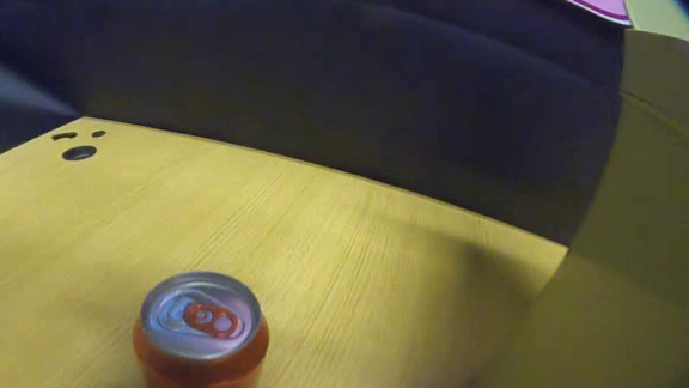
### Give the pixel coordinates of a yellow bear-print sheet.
I don't see the yellow bear-print sheet anywhere in the frame.

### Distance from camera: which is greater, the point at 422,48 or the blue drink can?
This photo doesn't show any blue drink can.

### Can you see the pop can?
Yes.

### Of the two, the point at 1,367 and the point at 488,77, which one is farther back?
The point at 488,77, by depth.

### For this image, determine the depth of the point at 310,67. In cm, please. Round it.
Close to 42 centimetres.

